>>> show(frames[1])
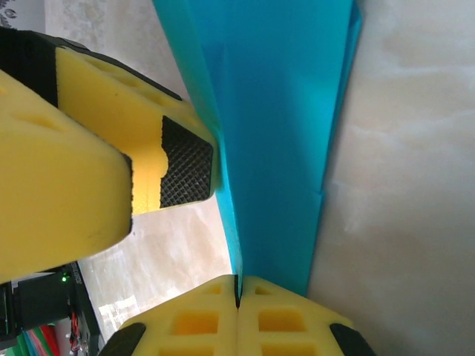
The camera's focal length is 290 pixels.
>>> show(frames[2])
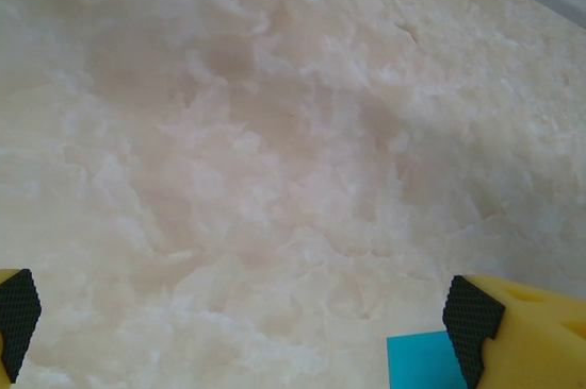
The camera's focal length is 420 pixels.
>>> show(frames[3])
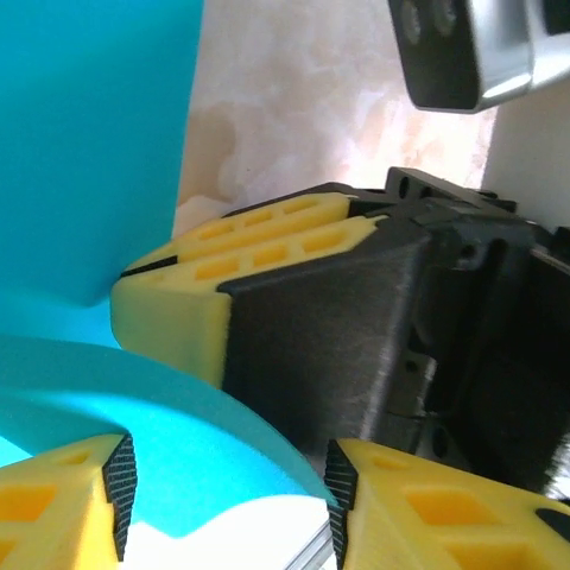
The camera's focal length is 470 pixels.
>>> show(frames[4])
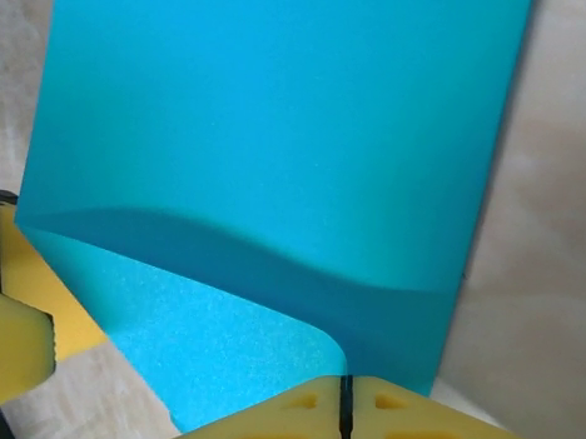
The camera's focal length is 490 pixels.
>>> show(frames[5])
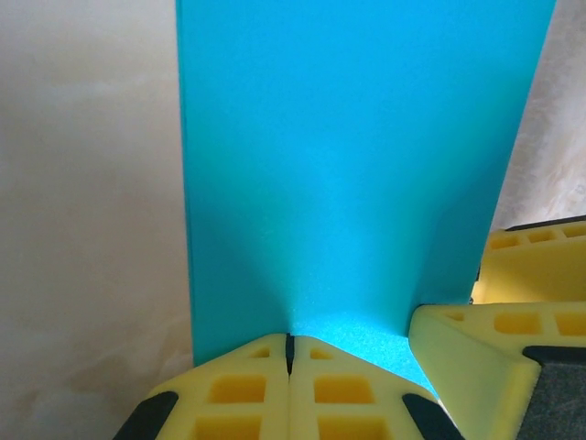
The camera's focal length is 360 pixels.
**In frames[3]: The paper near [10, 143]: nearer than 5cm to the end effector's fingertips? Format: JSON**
{"value": false}

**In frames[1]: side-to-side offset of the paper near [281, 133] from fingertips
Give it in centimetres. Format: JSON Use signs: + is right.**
{"right_cm": 1.1}

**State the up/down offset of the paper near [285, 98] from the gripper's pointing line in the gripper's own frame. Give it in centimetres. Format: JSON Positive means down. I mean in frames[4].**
{"down_cm": -4.7}

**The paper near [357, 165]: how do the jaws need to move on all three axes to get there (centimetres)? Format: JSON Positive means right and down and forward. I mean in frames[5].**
{"right_cm": 1.6, "down_cm": -4.7, "forward_cm": 1.4}

